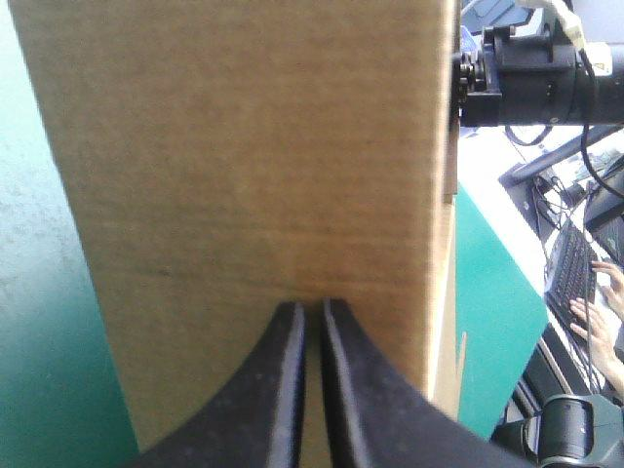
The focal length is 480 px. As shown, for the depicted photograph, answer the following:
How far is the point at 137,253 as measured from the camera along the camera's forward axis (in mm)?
131

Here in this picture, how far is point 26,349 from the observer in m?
0.32

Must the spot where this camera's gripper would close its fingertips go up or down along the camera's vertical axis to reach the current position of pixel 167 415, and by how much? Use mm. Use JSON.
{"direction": "down", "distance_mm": 34}

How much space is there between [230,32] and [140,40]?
22 millimetres

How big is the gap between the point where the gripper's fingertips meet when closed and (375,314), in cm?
1.7

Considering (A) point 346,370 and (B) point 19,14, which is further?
(B) point 19,14

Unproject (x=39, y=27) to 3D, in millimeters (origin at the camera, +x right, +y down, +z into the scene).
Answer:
(-62, -42, 112)

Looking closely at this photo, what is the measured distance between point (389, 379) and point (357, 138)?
0.05 meters

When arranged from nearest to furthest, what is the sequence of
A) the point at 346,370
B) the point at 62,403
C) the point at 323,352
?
the point at 346,370, the point at 323,352, the point at 62,403

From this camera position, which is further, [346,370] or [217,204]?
[217,204]

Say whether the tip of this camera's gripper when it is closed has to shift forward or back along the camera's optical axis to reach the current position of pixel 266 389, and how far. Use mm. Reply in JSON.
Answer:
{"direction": "back", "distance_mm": 42}

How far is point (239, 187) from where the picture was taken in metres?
0.11

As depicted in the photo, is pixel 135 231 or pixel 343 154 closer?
pixel 343 154

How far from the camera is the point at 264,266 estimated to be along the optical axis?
0.394 ft

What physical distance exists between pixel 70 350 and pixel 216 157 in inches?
11.09

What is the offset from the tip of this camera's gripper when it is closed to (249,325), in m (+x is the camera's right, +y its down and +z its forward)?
(-0.017, -0.001, 0.009)

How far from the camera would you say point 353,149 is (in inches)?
4.00

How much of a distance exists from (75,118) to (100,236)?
0.107 ft

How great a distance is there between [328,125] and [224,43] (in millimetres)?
28

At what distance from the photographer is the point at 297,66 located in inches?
3.88

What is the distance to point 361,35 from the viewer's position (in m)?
0.09

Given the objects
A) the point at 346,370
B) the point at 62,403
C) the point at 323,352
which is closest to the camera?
the point at 346,370

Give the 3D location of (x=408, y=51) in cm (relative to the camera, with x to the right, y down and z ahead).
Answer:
(1.9, -3.0, 9.1)

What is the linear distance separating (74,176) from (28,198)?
280 mm

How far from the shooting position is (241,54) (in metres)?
0.10

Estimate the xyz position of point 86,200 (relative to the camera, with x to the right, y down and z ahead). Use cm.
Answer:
(-5.9, -0.3, 12.9)

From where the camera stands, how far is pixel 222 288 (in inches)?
4.99
